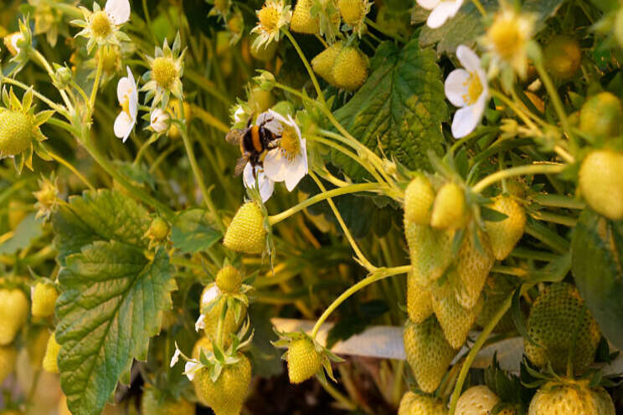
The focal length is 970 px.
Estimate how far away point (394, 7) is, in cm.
40.7
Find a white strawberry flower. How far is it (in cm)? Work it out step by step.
Pixel: (467, 92)
Endpoints: (465, 135), (468, 48)
Span in pixels = sqrt((468 - 465)^2 + (135 - 48)^2) = 87 px
Real span: about 2.8 cm
Depth = focal length * real span / span in pixels = 970 * 2.8 / 87 = 31.2 cm
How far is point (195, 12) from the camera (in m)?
0.473
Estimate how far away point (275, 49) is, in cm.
45.7
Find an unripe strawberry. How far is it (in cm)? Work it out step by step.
Pixel: (561, 330)
Endpoints: (554, 283), (566, 371)
Span in pixels = sqrt((566 - 554)^2 + (371 - 283)^2) = 89 px
Real span: about 3.2 cm
Depth = focal length * real span / span in pixels = 970 * 3.2 / 89 = 34.9 cm
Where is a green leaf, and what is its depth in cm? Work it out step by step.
Pixel: (397, 107)
Endpoints: (358, 179), (417, 40)
Span in pixels = sqrt((417 - 358)^2 + (179 - 40)^2) = 151 px
Real span: about 5.7 cm
Depth = focal length * real span / span in pixels = 970 * 5.7 / 151 = 36.6 cm
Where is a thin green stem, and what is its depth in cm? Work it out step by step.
Pixel: (324, 197)
Endpoints: (268, 218), (382, 185)
Span in pixels = sqrt((382 - 268)^2 + (218 - 185)^2) = 119 px
Real span: about 4.2 cm
Depth = focal length * real span / span in pixels = 970 * 4.2 / 119 = 34.2 cm
